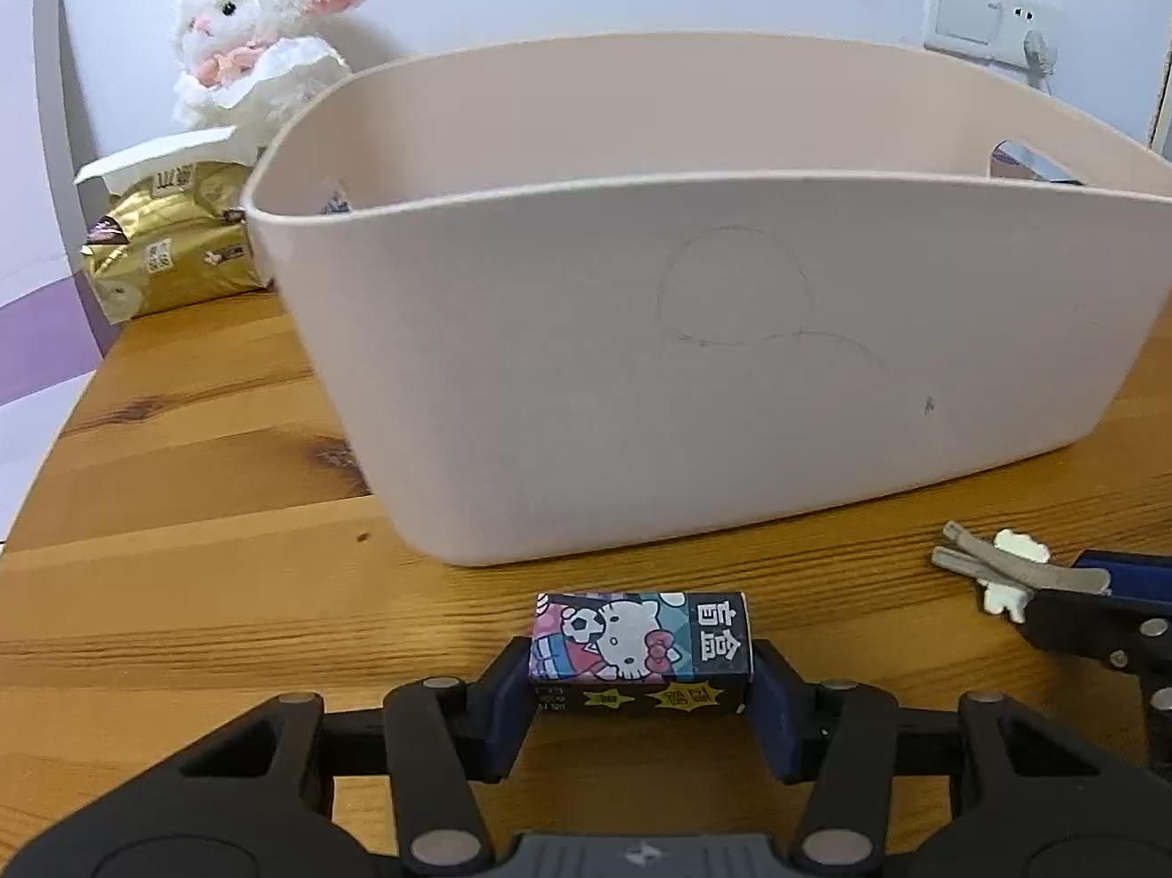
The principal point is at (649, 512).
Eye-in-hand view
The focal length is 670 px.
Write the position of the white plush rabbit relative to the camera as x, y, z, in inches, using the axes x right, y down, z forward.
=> [-10.4, -13.0, 11.6]
